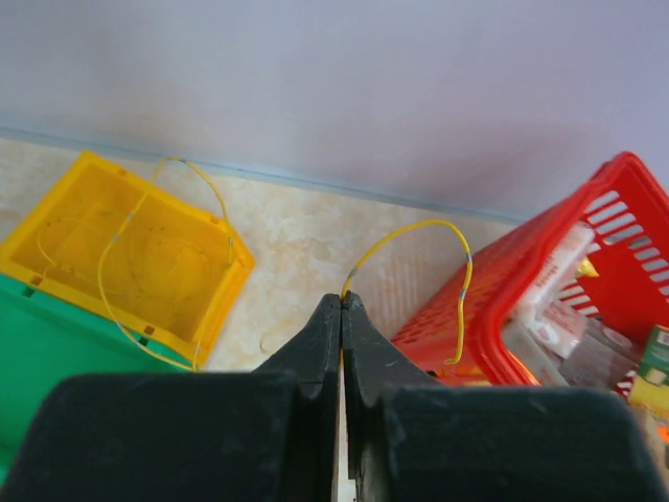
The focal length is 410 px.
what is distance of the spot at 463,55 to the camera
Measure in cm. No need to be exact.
35 cm.
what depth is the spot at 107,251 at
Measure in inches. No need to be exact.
15 in.
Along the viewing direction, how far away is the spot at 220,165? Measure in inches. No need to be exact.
19 in.
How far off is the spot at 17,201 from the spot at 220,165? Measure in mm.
200 mm.
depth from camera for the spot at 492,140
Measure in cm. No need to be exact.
48 cm.
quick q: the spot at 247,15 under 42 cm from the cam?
Yes.
